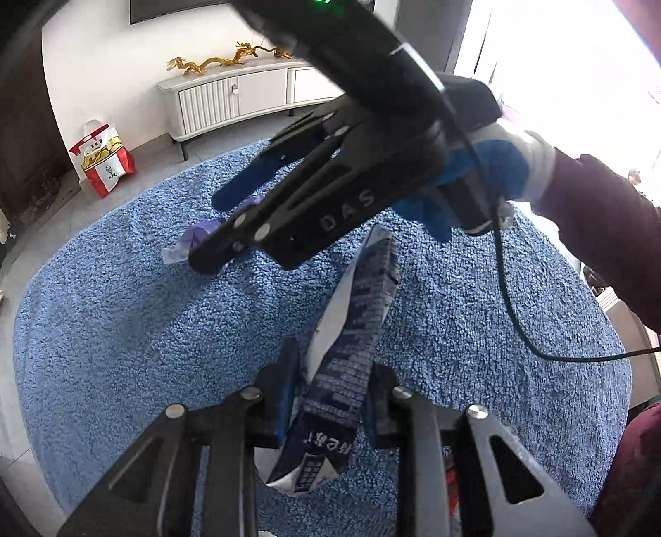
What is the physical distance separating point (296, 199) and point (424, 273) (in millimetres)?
126

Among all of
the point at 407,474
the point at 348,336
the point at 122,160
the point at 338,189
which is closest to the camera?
the point at 407,474

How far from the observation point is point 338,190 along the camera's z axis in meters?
0.080

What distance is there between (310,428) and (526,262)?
256 mm

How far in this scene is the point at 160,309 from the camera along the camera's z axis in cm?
14.2

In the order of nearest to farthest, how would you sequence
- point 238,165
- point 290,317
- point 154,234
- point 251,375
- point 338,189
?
point 338,189
point 251,375
point 290,317
point 154,234
point 238,165

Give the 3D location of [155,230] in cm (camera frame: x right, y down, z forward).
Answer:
(-14.3, -4.0, 17.5)

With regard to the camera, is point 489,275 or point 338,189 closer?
point 338,189

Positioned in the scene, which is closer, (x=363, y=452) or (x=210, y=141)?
(x=363, y=452)

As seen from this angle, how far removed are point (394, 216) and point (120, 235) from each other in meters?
0.245

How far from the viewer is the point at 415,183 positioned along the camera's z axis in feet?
0.263

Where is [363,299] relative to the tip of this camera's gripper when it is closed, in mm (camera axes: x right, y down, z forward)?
(18, -24, -10)

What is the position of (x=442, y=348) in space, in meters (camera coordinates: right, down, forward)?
(0.076, 0.046, 0.149)

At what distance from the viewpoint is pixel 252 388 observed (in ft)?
0.264

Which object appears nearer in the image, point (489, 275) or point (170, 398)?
point (170, 398)

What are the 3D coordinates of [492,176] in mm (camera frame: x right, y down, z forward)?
(86, -53, 103)

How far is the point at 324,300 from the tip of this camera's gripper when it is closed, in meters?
0.036

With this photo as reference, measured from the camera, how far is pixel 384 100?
0.074 m

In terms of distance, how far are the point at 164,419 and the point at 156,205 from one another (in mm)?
200

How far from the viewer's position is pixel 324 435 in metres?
0.076

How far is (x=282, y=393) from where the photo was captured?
81 millimetres

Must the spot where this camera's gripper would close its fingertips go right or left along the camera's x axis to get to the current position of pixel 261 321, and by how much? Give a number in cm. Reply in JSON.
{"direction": "left", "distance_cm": 3.9}

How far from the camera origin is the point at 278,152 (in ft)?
0.499

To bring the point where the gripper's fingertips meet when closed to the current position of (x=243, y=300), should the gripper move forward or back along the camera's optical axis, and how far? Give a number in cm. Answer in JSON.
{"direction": "forward", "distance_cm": 2.3}

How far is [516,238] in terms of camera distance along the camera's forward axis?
0.725 ft

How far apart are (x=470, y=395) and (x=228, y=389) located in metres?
0.148

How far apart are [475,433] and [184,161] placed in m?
1.348
